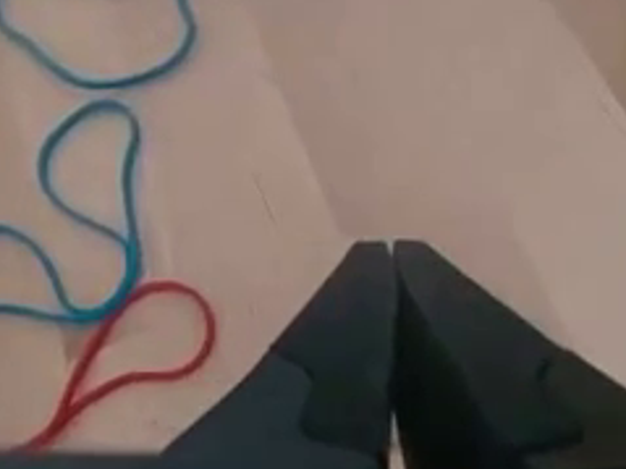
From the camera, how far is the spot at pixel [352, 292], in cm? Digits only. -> 9.1
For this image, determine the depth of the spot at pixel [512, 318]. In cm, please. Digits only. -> 8.5
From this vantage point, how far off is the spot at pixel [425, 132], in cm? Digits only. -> 26.7
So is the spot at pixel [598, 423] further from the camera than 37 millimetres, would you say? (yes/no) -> Yes
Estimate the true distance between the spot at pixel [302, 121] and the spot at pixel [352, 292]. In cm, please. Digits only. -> 19.4
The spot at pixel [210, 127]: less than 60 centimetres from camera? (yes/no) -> Yes
